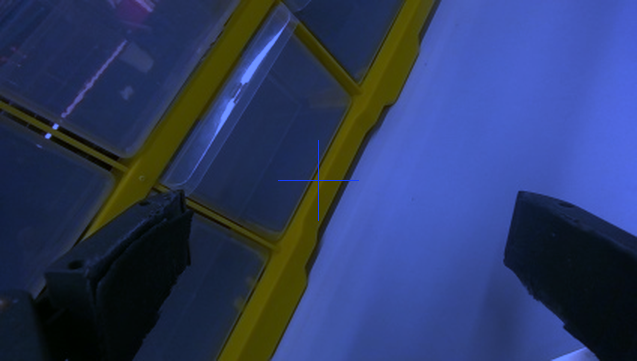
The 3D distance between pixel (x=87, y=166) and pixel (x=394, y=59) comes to 20 cm.
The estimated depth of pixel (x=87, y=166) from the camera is 14 cm.
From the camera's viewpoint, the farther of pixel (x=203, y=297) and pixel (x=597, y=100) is pixel (x=203, y=297).
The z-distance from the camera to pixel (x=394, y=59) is 23 cm.
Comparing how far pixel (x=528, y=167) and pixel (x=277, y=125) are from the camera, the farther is pixel (x=277, y=125).
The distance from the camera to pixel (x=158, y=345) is 17 cm.
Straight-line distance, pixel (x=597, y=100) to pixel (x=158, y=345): 24 cm.
